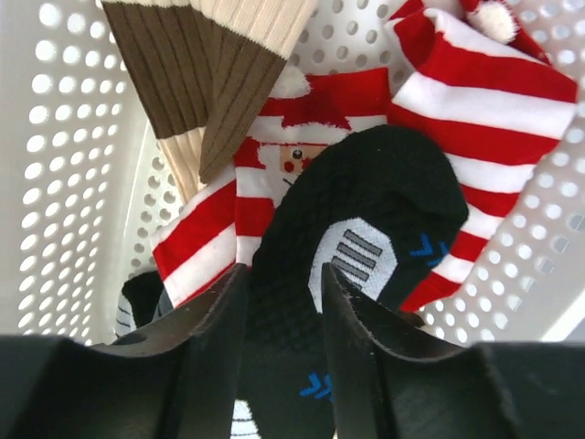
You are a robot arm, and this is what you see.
Compute the distance along the gripper's forward axis from the finger tips to the black sock at (384, 175). (Unit: mm) Format: JSON
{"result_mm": 34}

